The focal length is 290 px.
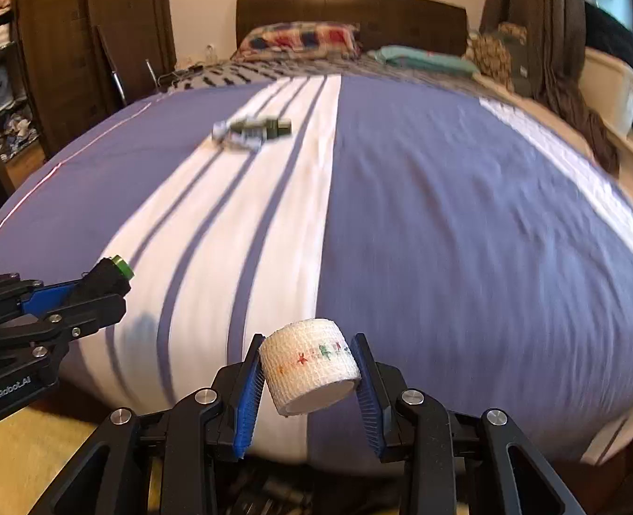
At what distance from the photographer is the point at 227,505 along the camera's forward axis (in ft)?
1.267

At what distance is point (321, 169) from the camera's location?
299mm

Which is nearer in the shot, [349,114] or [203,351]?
[203,351]

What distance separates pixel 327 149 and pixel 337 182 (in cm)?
8.8

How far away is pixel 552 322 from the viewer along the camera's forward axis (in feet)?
0.522

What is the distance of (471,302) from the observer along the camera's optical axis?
0.172 metres

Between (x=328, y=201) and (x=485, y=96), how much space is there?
1028mm

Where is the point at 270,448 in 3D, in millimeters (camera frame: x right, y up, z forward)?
(-31, -135, 171)

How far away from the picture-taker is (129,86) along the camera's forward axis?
118.6cm

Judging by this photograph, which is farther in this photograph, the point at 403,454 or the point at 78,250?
the point at 78,250

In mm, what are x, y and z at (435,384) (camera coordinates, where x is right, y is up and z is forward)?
(72, -74, 149)

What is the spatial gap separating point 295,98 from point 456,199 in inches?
18.04

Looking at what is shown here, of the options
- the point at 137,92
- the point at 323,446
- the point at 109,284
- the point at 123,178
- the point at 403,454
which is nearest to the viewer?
the point at 403,454

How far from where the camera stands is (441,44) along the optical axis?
1330 millimetres

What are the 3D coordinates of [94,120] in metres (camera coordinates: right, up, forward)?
(-1.213, 0.782, 1.111)

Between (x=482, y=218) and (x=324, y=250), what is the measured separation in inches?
6.01

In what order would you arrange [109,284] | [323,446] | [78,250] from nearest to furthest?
[109,284]
[323,446]
[78,250]

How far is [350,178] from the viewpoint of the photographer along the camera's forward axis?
0.282 metres

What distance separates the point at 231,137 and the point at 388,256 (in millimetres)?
280

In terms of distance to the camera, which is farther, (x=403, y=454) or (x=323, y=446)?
(x=323, y=446)

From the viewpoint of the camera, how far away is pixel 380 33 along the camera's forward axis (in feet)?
4.452

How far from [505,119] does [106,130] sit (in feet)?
3.486

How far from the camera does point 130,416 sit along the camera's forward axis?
0.056 metres
